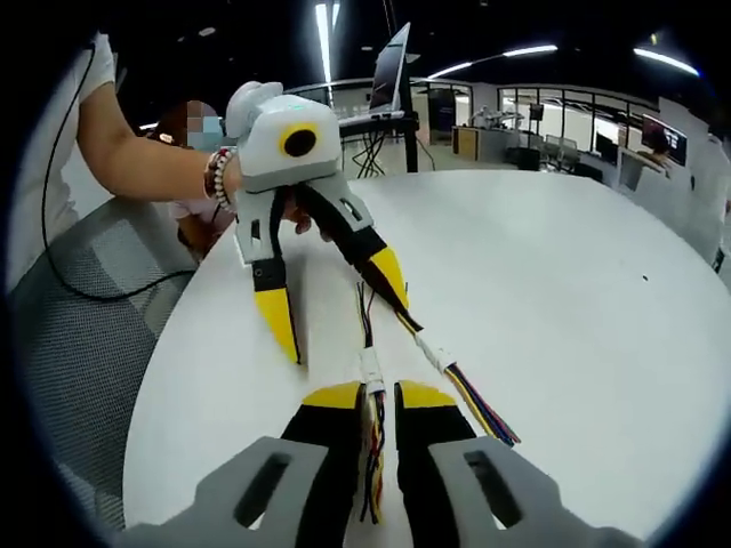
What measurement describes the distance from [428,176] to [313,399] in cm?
53.7

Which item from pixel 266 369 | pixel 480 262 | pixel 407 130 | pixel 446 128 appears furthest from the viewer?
pixel 446 128

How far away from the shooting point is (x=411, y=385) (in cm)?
10.8

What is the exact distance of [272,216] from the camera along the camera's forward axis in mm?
163

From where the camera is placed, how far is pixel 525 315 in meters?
0.16

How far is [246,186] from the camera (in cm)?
15.1

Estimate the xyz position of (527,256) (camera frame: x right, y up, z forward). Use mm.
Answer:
(169, 24, 228)

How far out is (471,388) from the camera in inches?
4.87

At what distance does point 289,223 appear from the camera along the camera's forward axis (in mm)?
361

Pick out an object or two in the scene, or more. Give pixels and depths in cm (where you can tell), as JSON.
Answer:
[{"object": "white connector", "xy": [370, 368], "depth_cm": 14.6}, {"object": "cable", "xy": [372, 434]}, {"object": "mesh chair", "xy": [69, 331]}]

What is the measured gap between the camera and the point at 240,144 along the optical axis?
5.14 inches

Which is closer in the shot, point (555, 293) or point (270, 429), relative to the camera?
point (270, 429)

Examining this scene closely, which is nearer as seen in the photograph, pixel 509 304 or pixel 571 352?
pixel 571 352

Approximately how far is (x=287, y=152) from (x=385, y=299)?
5.08 inches

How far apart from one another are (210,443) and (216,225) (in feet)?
2.65

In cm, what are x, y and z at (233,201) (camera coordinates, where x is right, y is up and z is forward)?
(-13.5, 7.3, 19.5)

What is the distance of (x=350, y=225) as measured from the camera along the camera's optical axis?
18.0 centimetres

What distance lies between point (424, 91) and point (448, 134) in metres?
1.28
